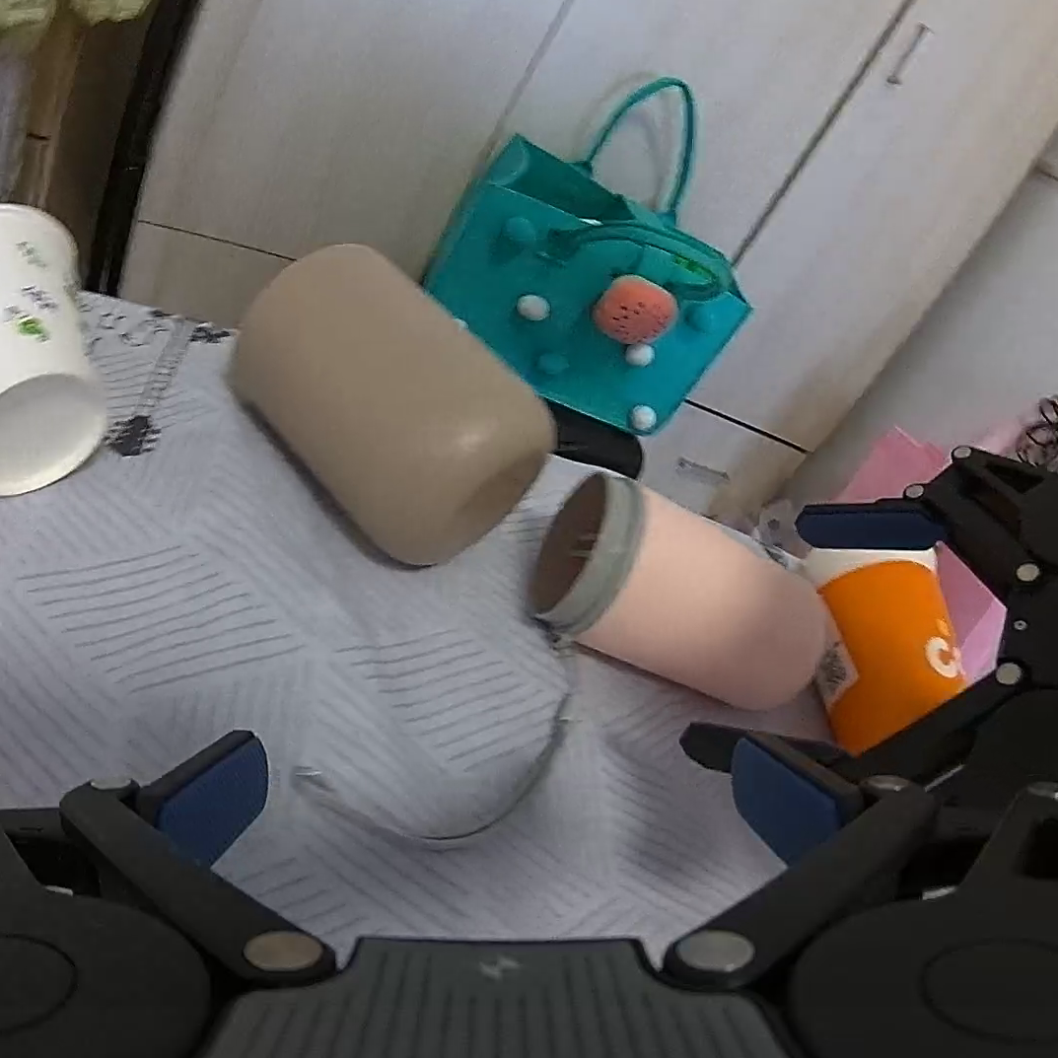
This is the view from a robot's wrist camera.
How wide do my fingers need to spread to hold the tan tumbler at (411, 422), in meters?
Close to 0.071 m.

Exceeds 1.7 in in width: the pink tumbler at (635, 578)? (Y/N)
Y.

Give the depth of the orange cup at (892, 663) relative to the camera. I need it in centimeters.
28.7 cm, roughly.

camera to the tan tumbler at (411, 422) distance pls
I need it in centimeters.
22.2 cm or so.

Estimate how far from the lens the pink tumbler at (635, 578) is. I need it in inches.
9.5 in from the camera.

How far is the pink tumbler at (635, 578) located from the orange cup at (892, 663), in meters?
About 0.142 m.

